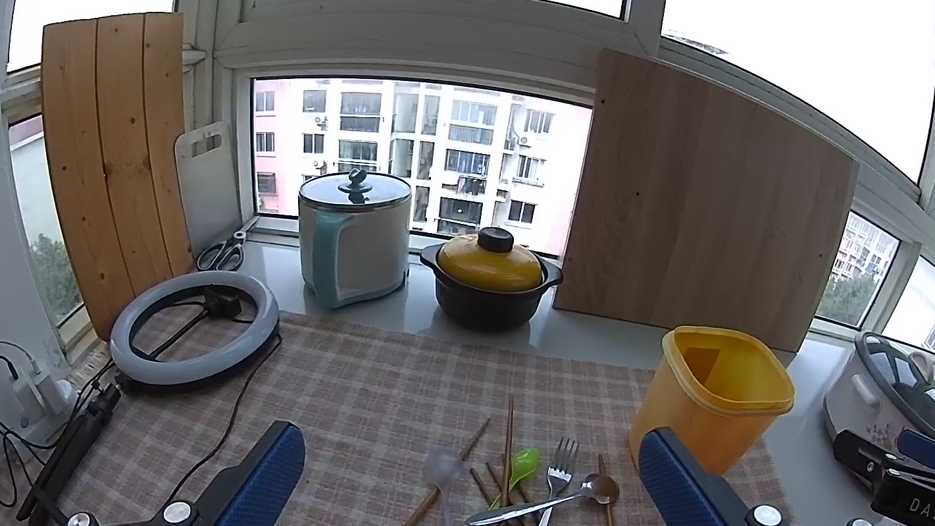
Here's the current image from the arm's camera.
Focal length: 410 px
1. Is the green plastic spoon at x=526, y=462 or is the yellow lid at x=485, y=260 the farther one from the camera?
The yellow lid.
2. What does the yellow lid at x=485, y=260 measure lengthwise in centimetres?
13.2cm.
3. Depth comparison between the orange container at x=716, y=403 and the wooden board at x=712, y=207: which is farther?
The wooden board.
